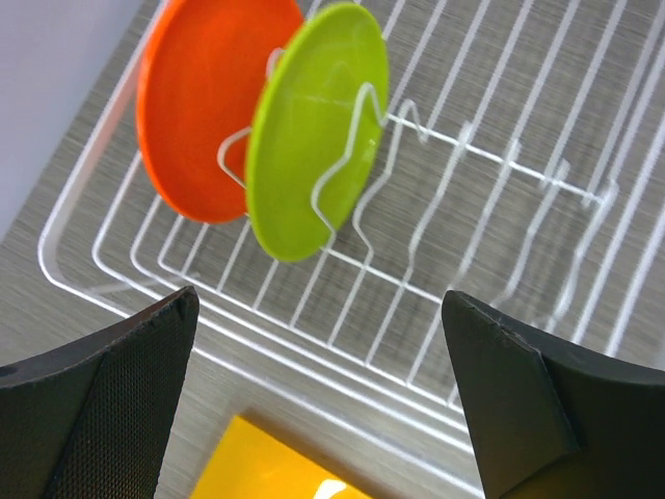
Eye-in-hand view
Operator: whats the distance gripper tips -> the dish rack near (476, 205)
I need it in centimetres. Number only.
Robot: 20.2
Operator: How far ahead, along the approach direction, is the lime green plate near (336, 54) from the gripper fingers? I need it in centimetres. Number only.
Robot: 13.6
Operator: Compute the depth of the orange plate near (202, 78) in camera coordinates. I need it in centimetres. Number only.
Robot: 21.5
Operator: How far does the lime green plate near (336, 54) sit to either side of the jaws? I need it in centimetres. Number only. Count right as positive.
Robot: 0.6
